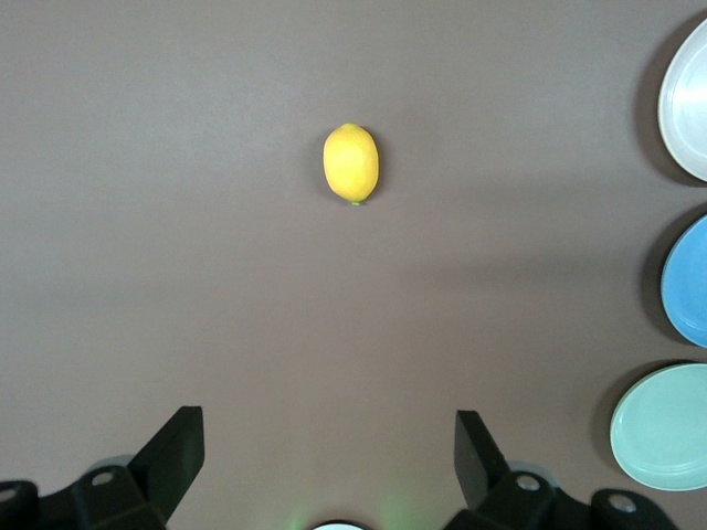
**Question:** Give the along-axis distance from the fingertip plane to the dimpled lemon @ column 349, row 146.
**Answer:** 12.3 in

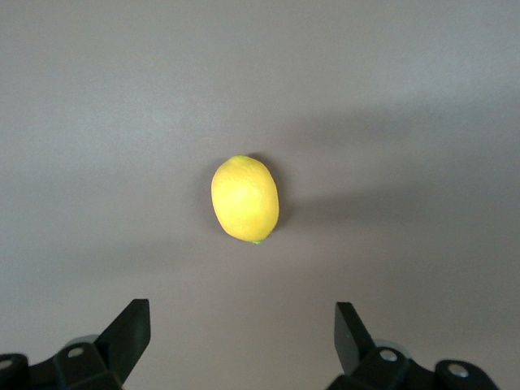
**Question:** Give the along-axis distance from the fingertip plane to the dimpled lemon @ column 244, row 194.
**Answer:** 4.6 in

